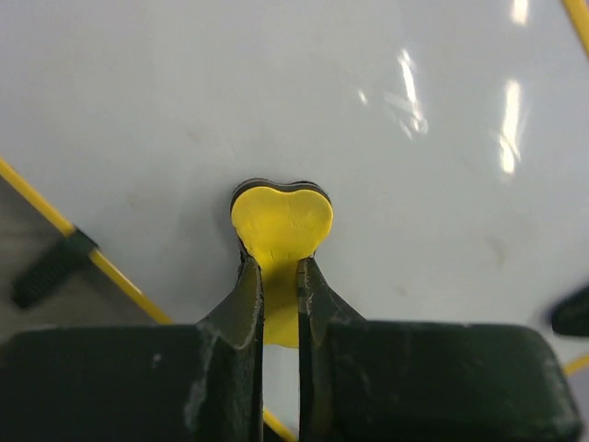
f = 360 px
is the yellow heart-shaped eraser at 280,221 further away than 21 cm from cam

no

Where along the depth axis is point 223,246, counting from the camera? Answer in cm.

16.7 cm

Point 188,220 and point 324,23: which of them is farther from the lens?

point 188,220

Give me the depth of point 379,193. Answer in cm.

16.2 cm

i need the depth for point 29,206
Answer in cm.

15.6 cm

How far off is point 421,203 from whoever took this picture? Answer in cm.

16.6 cm

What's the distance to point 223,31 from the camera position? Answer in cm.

13.7 cm

